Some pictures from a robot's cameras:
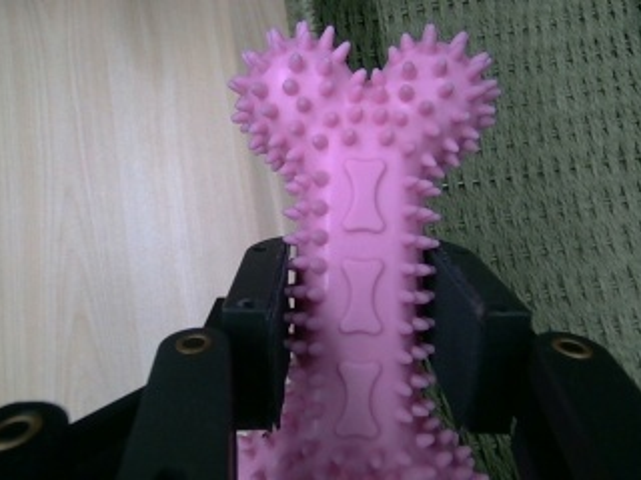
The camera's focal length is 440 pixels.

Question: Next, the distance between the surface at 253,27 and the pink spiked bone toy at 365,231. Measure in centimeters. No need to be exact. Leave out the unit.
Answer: 28

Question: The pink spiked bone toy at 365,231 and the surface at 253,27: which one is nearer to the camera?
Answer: pink spiked bone toy at 365,231

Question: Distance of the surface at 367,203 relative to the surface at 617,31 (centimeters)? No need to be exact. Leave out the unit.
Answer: 32

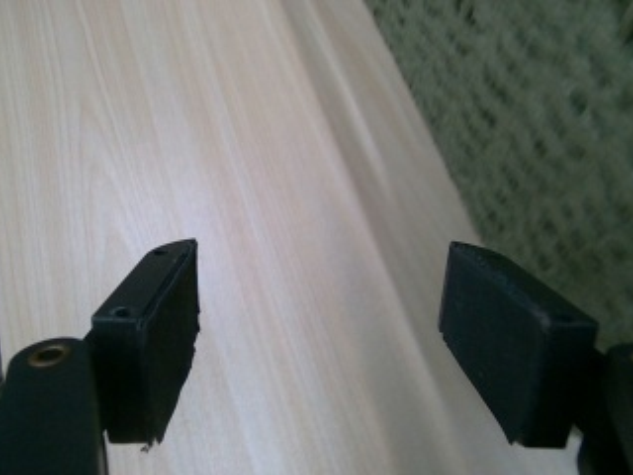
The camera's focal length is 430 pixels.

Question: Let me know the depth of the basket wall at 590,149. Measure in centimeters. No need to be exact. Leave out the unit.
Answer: 12

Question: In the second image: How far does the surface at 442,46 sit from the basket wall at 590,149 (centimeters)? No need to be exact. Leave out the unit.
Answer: 8

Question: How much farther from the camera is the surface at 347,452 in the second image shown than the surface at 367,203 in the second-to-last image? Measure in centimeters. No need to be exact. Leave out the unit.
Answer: 10

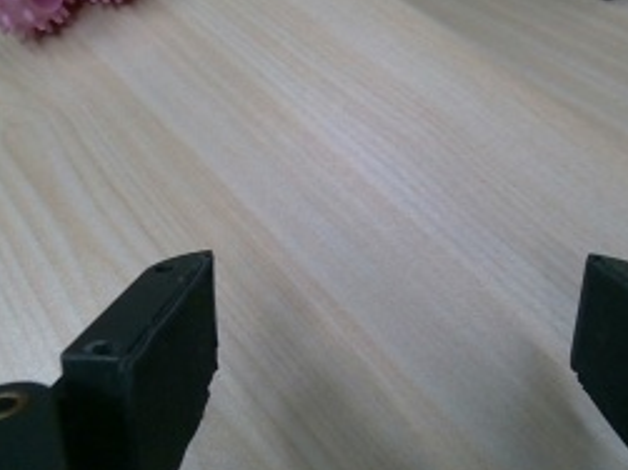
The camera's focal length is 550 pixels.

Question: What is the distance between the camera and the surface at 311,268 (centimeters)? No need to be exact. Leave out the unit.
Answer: 13

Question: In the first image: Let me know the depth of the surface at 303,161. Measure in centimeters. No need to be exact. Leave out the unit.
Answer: 8

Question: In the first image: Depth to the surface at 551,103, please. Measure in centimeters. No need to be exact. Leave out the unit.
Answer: 29

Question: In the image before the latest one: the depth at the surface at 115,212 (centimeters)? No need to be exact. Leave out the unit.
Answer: 22

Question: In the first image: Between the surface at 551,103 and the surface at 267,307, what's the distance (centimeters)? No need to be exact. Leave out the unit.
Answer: 29

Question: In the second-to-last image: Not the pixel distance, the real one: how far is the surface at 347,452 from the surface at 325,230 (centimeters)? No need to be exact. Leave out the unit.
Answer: 10

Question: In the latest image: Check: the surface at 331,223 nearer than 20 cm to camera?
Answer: Yes.

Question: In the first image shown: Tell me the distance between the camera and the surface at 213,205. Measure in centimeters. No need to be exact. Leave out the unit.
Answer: 29

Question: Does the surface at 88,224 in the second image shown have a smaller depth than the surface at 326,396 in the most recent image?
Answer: No.

